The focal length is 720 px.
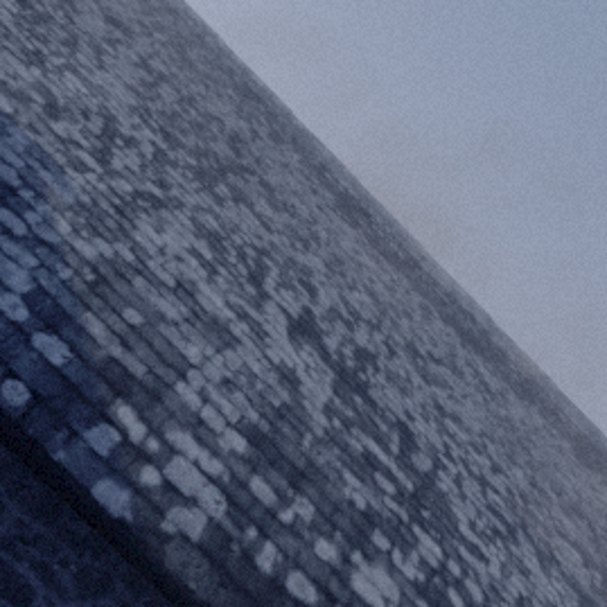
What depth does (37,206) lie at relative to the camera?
8103 millimetres

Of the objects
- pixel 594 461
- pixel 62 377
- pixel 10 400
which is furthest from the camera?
pixel 594 461

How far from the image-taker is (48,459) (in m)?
6.57

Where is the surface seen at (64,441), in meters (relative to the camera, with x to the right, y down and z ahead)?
(-1.85, 1.02, 6.73)

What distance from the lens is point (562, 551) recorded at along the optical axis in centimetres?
1131

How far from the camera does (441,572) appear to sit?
29.3ft

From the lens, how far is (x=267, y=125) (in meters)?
13.5

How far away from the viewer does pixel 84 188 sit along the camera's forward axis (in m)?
8.74

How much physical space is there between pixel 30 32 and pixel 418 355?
734 centimetres

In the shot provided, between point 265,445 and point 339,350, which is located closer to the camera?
point 265,445

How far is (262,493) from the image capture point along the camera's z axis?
7818 mm

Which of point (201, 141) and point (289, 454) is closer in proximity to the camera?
point (289, 454)

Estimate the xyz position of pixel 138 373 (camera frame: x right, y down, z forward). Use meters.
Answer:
(-1.50, 0.59, 7.68)

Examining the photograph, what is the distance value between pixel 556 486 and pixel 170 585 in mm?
8028

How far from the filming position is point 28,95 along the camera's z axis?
906 centimetres

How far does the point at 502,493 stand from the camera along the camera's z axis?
36.5 ft

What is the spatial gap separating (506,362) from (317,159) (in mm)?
5494

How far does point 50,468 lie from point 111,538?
0.74 m

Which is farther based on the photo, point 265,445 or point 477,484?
point 477,484

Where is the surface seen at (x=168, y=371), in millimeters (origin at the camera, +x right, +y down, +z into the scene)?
(-1277, 595, 7943)

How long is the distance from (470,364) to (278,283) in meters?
4.68

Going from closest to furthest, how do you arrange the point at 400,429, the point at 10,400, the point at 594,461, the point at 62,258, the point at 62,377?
the point at 10,400 < the point at 62,377 < the point at 62,258 < the point at 400,429 < the point at 594,461

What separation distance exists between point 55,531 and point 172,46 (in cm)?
869
